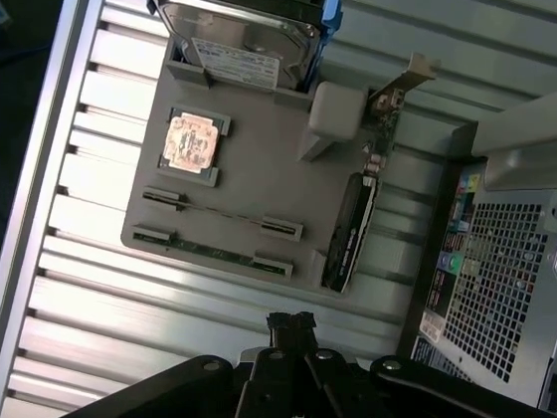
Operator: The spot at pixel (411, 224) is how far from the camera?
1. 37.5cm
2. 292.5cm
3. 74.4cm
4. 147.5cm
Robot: 1
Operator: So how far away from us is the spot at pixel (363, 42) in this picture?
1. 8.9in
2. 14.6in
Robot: 2
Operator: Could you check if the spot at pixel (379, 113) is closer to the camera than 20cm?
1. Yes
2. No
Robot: 2
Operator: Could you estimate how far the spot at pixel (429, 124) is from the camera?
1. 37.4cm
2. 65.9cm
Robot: 1
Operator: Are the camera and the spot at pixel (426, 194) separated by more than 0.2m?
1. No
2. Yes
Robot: 2
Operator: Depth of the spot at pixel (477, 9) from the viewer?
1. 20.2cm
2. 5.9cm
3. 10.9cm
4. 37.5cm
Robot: 4
